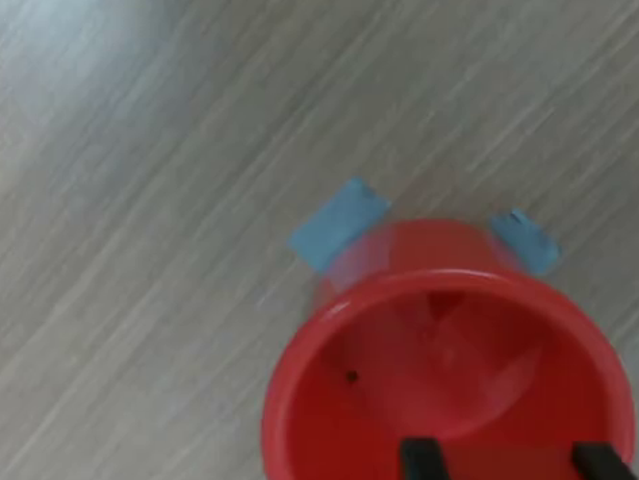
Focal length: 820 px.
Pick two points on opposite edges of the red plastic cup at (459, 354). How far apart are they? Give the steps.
Real span ≈ 8.3 cm
Endpoints: (265, 403), (590, 322)
Apparent span = √((590 − 265)² + (403 − 322)²) = 335 px
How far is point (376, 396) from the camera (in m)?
0.280
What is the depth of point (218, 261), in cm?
27.8
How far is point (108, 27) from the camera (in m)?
0.258
